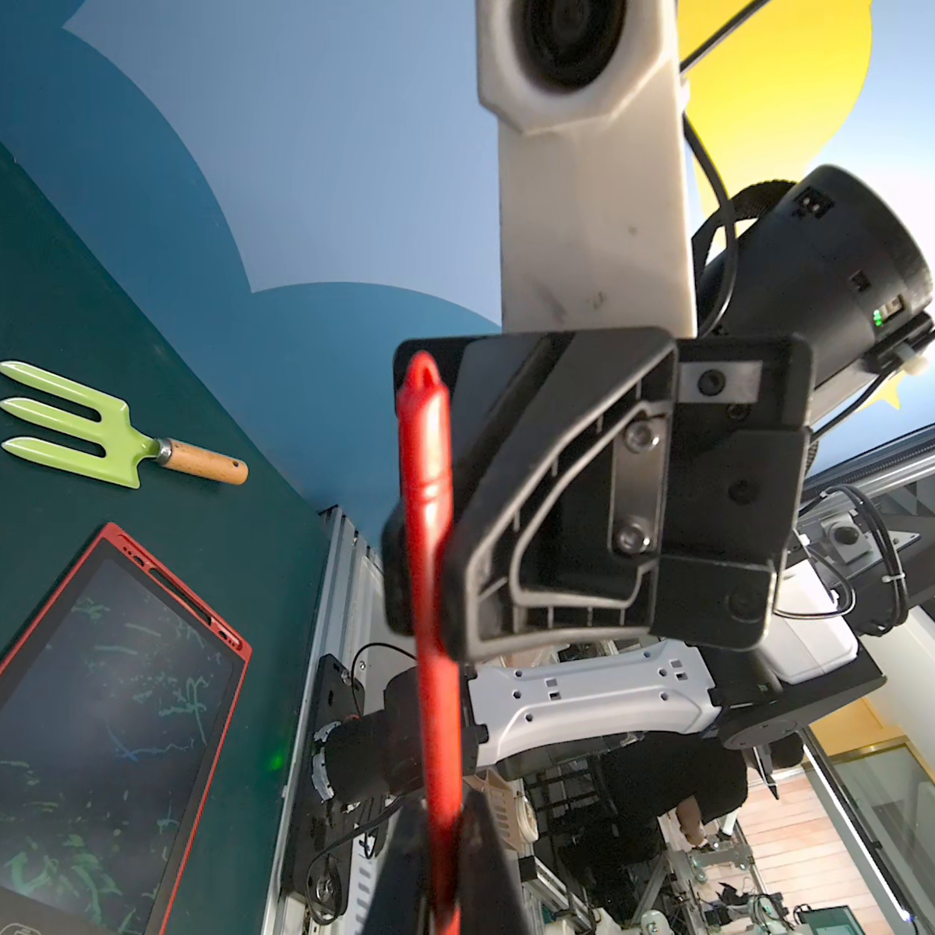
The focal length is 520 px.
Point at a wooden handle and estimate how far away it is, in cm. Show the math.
Location: (188, 459)
Opposite edges: (160, 451), (247, 475)
Size in pixels = √((247 - 160)² + (475 - 451)²) = 90 px
Physical size ≈ 7.7 cm
Distance = focal length · physical size / size in pixels = 520 · 7.7 / 90 = 44.5 cm
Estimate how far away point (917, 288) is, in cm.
16.5
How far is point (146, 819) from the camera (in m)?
0.301
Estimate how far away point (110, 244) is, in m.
0.459
